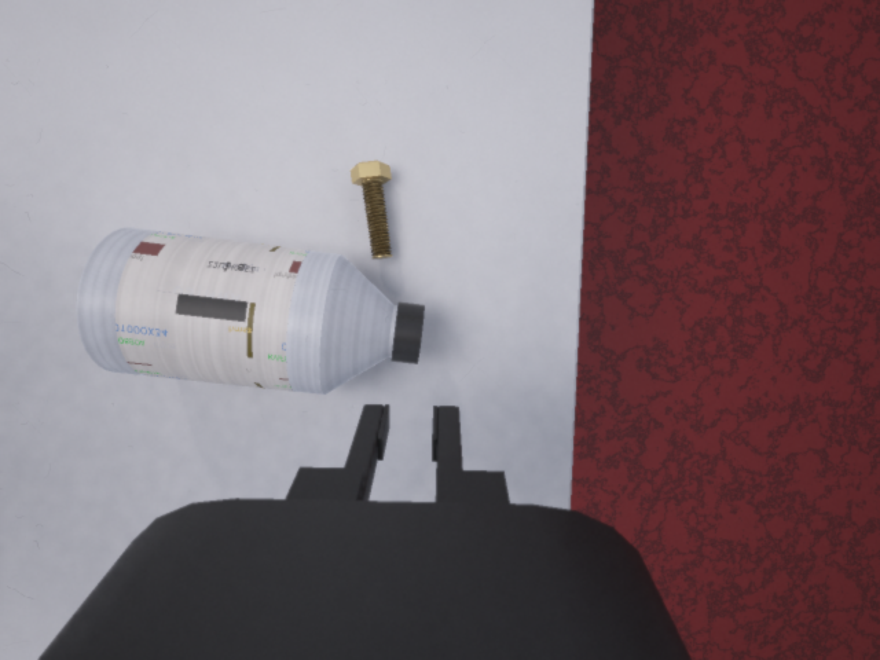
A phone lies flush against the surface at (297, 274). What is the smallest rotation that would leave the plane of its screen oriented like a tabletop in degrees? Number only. 39
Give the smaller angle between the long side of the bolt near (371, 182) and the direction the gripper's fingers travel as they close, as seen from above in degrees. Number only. 82
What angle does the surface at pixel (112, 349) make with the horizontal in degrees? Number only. 36
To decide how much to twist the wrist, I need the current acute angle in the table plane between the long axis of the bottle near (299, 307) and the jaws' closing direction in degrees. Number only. 6
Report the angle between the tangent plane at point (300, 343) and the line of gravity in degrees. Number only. 78
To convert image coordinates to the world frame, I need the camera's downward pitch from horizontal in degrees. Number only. 85
